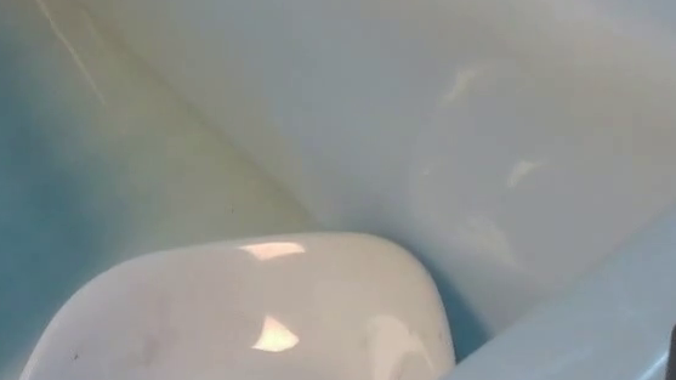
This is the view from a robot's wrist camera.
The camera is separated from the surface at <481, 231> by 271 millimeters.
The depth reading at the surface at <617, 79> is 192 millimeters.
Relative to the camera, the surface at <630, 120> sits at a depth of 195 millimeters.
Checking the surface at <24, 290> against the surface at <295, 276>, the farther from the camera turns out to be the surface at <24, 290>.
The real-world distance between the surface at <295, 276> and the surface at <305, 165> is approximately 46 millimeters.
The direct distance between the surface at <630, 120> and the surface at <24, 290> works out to 260 millimeters.
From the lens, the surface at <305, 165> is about 360 millimeters away.
